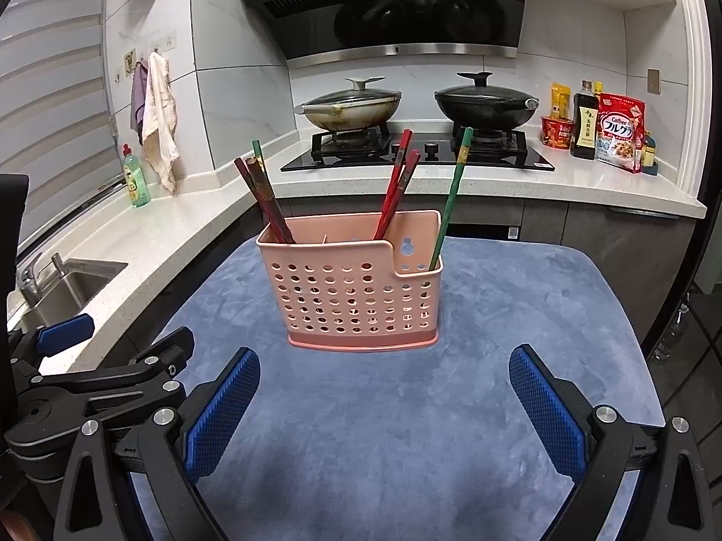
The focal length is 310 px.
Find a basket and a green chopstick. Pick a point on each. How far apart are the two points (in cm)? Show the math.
Basket: at (345, 290), depth ≈ 30.8 cm
Green chopstick: at (470, 131), depth ≈ 28.2 cm
Difference across the image ≈ 20.3 cm
Depth difference = 30.8 − 28.2 = 2.6 cm
Distance = √(difference across the image² + depth difference²) = √(20.3² + 2.6²) = 20.5 cm
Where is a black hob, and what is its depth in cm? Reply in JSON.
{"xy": [373, 147], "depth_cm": 90.4}
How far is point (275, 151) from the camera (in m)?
1.047
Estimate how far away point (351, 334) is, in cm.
34.5
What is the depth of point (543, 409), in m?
0.083
